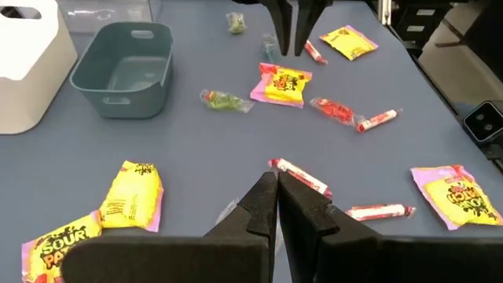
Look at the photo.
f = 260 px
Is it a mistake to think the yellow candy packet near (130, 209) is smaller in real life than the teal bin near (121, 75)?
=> No
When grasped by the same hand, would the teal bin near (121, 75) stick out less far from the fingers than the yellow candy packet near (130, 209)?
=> No
